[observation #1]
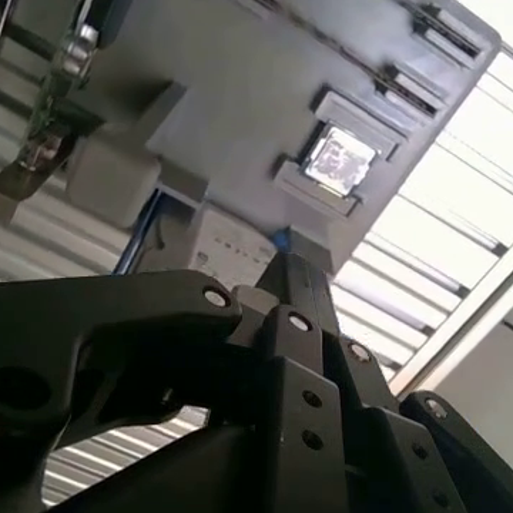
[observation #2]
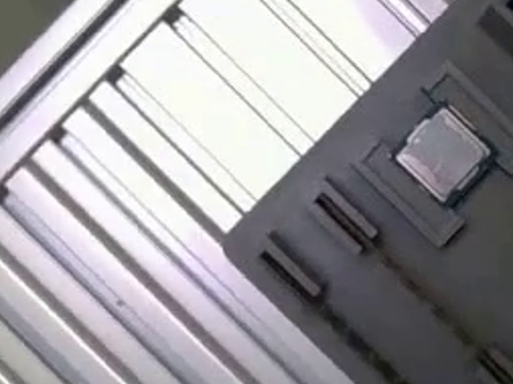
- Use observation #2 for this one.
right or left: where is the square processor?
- Right
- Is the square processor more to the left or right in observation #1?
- Right
